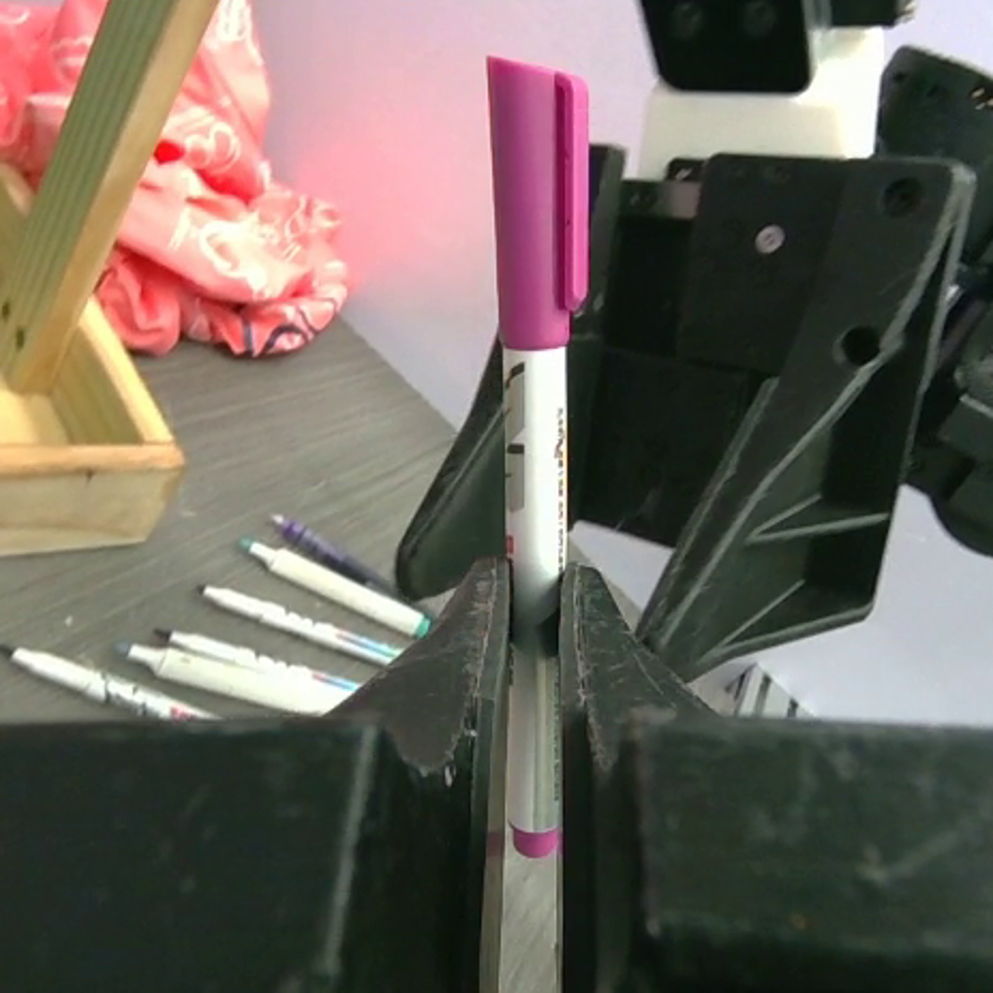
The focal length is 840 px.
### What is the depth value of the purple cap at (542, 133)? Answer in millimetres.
Around 113 millimetres.

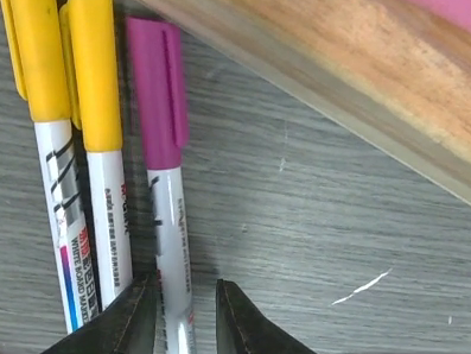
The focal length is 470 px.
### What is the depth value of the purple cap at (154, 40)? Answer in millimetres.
Around 119 millimetres.

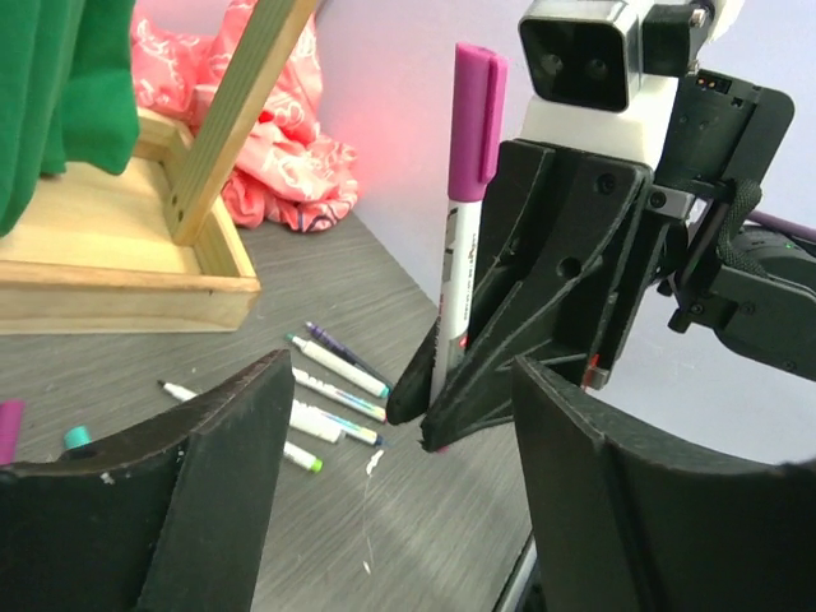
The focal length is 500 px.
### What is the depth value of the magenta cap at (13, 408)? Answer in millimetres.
Around 277 millimetres.

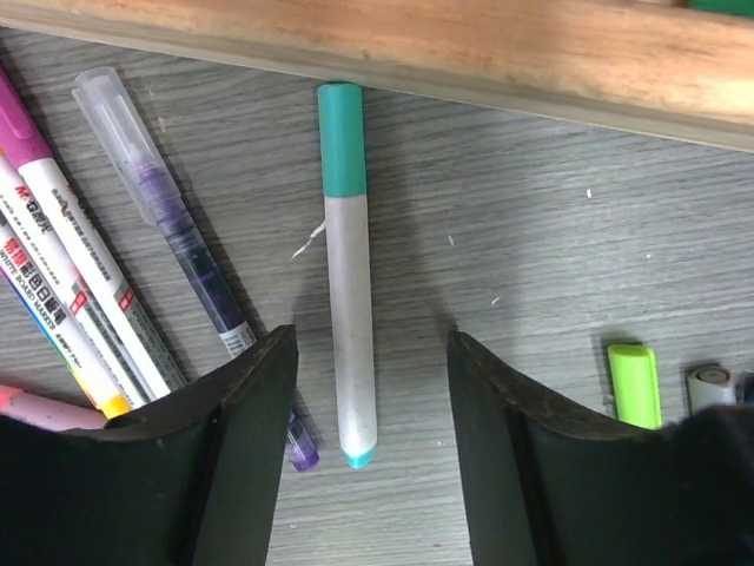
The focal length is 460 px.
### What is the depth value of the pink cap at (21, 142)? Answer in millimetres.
Around 132 millimetres.

